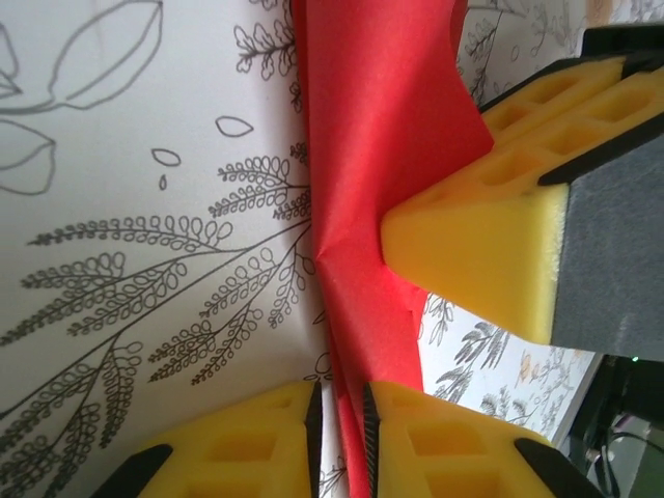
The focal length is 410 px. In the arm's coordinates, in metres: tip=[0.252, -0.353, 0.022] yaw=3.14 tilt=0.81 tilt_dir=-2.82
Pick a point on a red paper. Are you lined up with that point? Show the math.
Red paper: pixel (395, 123)
Spot straight below the gripper: (330, 390)
Gap right in the image ~ 0.012 m
Gap up in the image ~ 0.061 m
Image right, in the arm's axes = (cos(yaw), sin(yaw)) = (cos(3.14), sin(3.14)) = (-1.000, 0.002)
Image up, in the arm's axes = (-sin(yaw), cos(yaw)) = (-0.002, -1.000)
Move = gap right * image right + gap up * image up = 0.012 * (-1.000, 0.002) + 0.061 * (-0.002, -1.000) = (-0.012, -0.061) m
New position = tip + move = (0.252, -0.353) + (-0.012, -0.061) = (0.240, -0.414) m
Distance to move = sqrt((-0.012)**2 + (-0.061)**2) = 0.062 m
Lined up (within 0.02 m)? 0.062 >= 0.02, so no
